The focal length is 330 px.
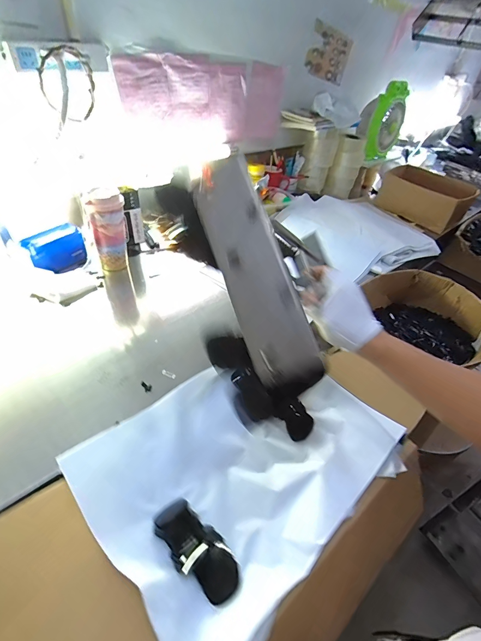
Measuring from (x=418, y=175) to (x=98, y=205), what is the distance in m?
1.254

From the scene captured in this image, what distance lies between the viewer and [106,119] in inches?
31.32

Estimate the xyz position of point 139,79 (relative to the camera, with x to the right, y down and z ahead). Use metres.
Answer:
(-0.252, -0.602, 0.818)

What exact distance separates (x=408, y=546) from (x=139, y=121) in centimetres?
166.3

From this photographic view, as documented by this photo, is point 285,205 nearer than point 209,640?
No

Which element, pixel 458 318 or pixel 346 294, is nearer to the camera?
pixel 346 294

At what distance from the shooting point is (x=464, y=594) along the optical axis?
114.1 centimetres

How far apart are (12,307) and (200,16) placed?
1.282m

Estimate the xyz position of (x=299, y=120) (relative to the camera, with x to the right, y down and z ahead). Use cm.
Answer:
(20.1, -68.1, 111.0)

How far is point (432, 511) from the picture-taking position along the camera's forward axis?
130.8 centimetres

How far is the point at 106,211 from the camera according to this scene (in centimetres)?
73.8

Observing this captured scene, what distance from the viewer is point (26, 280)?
2.447 ft

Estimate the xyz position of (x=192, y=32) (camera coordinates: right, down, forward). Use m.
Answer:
(-0.187, -1.130, 1.281)

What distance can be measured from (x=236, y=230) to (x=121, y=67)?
0.758 meters

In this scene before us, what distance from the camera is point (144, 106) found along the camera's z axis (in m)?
0.845

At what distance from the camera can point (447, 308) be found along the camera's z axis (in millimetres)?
973

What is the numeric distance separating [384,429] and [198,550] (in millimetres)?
347

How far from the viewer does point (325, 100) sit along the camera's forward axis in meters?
1.086

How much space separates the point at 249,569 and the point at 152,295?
2.542ft

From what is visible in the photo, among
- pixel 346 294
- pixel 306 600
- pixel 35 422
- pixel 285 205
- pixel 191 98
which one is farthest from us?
pixel 285 205

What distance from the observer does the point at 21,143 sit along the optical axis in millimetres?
696

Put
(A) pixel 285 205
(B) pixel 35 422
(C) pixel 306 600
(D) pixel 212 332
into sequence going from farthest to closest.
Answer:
(A) pixel 285 205
(B) pixel 35 422
(C) pixel 306 600
(D) pixel 212 332

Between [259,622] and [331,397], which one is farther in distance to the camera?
[331,397]
